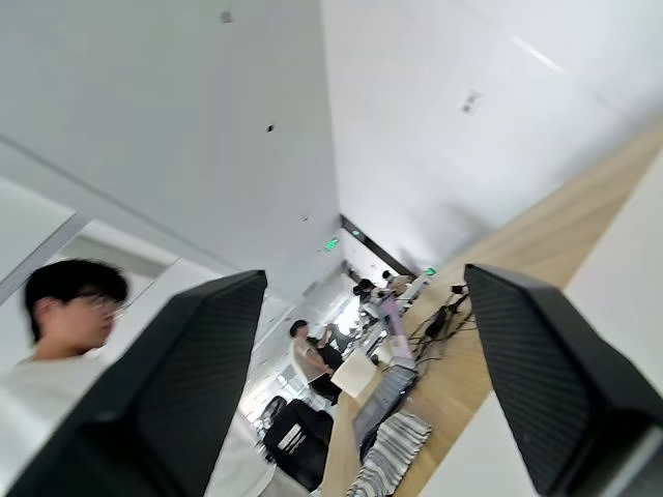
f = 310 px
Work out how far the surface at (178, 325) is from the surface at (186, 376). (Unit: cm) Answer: 1.0
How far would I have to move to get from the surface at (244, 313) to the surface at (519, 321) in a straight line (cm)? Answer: 6.8
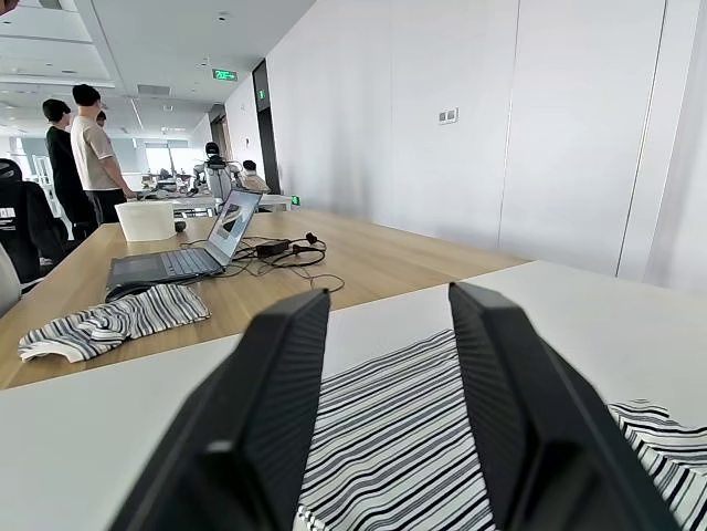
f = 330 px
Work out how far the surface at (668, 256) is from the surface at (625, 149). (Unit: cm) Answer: 36.7
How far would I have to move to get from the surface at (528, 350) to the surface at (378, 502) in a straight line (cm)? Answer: 27.4
